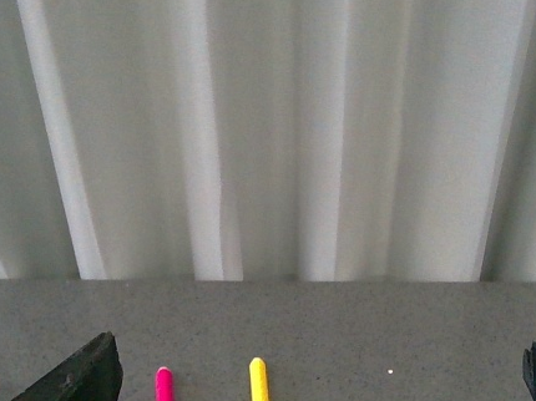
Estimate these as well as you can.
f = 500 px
How much should the hand move in the plane normal to the approach direction to point right at the pink pen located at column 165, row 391, in metres? Tell me briefly.
Slide 0.113 m to the left and 0.291 m down.
Ignoring left-right and up-down, how far ahead of the fingers along the gripper's pointing direction is the pink pen, in metres? Tell me briefly.
Around 0.258 m to go.
